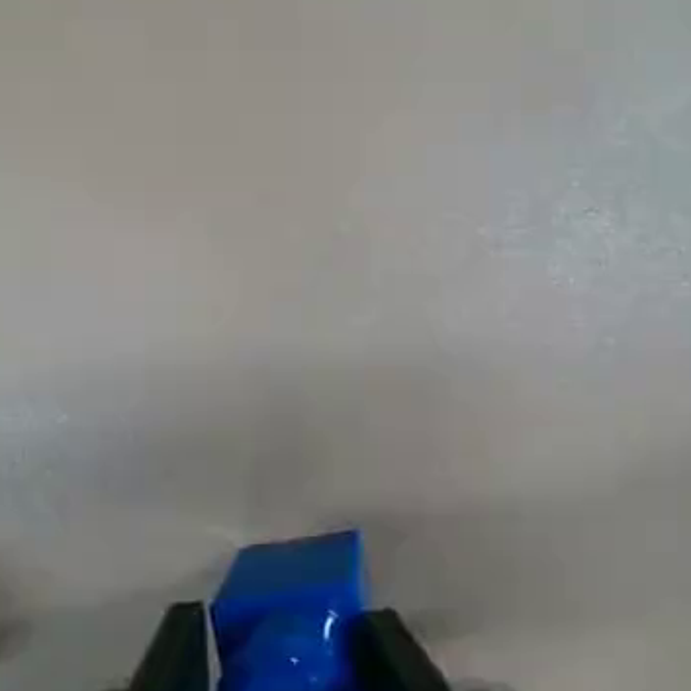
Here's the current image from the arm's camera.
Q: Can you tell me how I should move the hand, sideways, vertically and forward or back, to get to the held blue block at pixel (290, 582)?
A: Move 0.1 centimeters to the left, 0.9 centimeters up and 0.4 centimeters forward.
